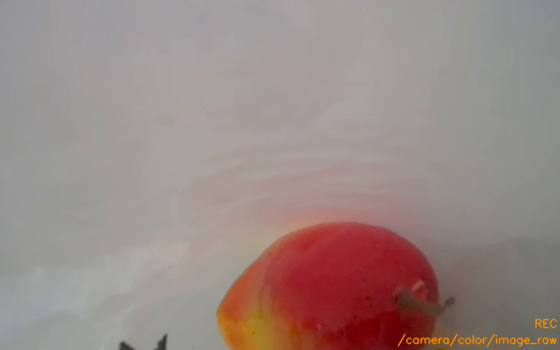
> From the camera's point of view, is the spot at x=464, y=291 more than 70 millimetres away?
yes
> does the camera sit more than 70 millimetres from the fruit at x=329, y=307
yes
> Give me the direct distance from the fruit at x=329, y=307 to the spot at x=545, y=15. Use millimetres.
113 millimetres
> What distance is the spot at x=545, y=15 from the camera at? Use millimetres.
122 millimetres
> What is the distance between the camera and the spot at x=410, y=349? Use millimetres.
109 millimetres
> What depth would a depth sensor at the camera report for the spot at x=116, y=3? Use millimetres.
270 millimetres
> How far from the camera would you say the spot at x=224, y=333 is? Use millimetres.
126 millimetres
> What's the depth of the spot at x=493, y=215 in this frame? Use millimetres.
115 millimetres
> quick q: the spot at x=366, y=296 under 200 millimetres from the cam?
yes
